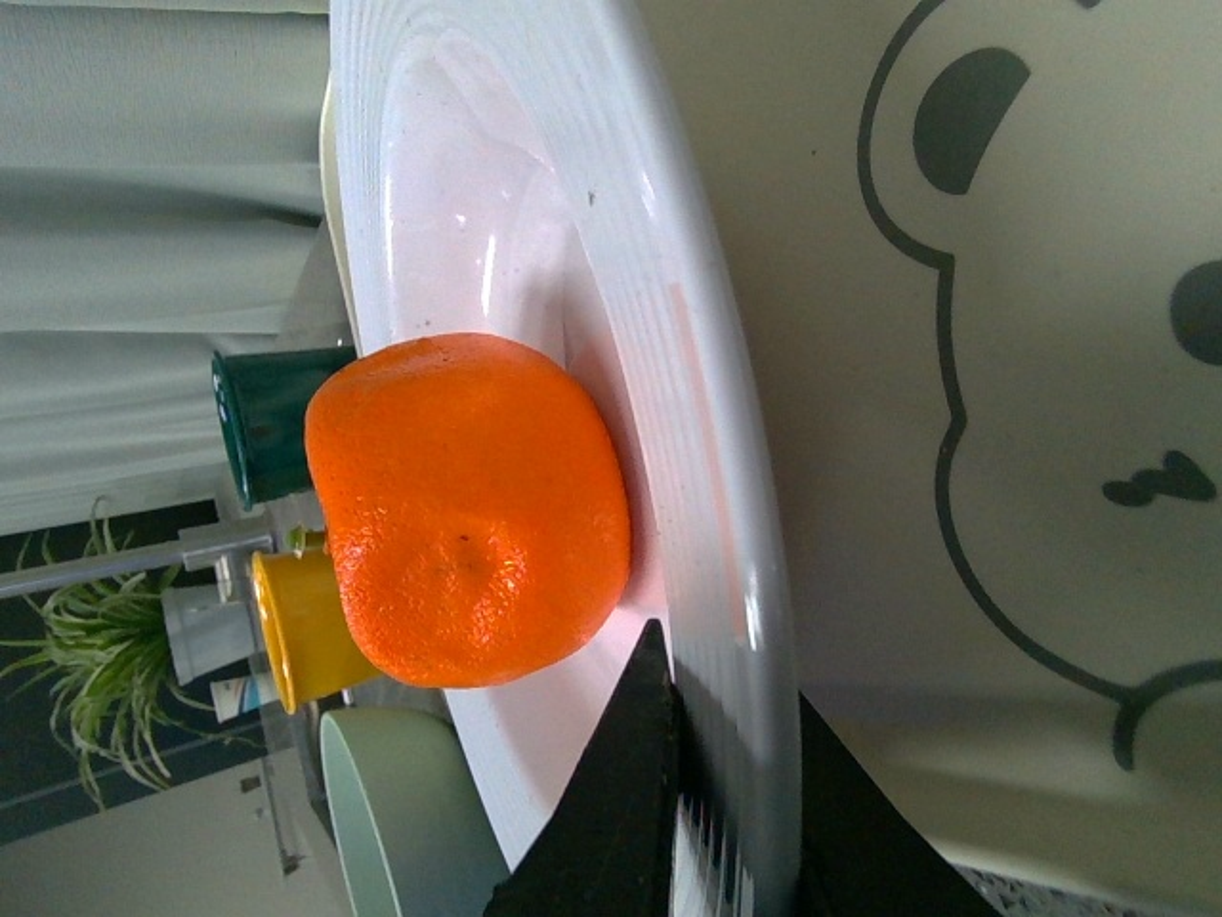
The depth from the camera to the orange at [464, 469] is 0.13 m.
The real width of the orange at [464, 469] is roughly 0.05 m.
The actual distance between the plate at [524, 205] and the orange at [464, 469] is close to 0.06 m.
